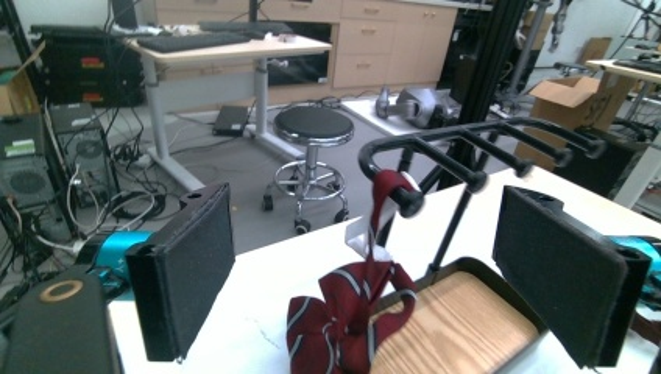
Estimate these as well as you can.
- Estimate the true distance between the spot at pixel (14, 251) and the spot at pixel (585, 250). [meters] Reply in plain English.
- Best guess: 1.51 metres.
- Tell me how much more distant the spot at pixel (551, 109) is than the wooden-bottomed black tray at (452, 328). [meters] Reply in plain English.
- by 1.68 metres
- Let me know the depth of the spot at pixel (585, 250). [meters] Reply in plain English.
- The spot at pixel (585, 250) sits about 0.07 metres away.
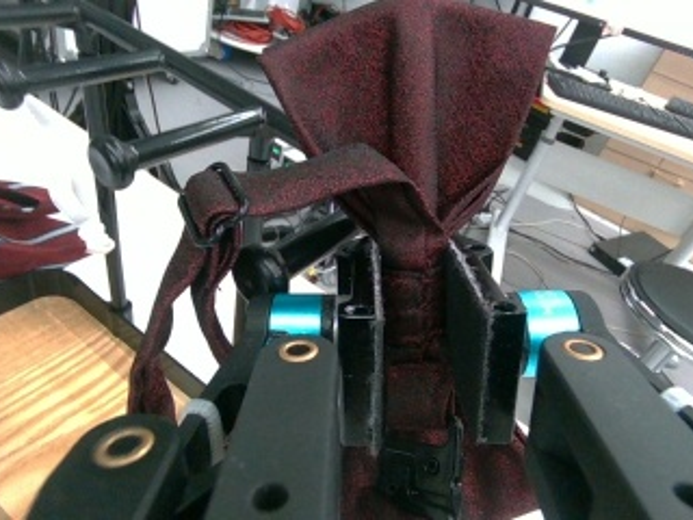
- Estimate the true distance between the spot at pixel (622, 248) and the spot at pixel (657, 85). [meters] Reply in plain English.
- Best guess: 0.68 metres.
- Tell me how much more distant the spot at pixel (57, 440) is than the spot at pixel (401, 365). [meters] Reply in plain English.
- by 0.13 metres
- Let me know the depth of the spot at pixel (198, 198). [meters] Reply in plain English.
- The spot at pixel (198, 198) sits about 0.08 metres away.
